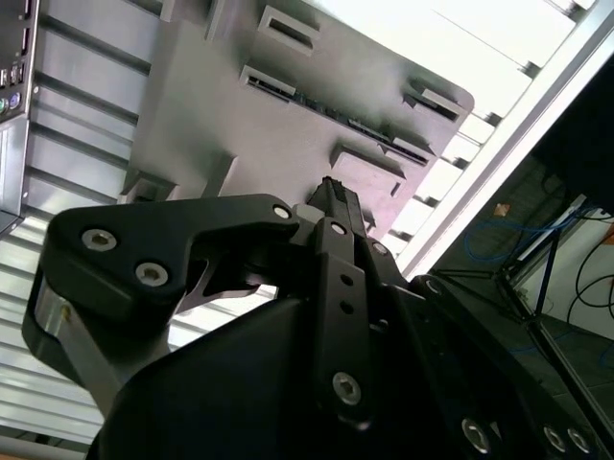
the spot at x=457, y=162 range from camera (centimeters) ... 30.5
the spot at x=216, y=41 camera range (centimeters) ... 24.8
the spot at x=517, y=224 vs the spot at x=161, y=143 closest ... spot at x=161, y=143
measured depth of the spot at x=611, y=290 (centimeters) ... 132.3
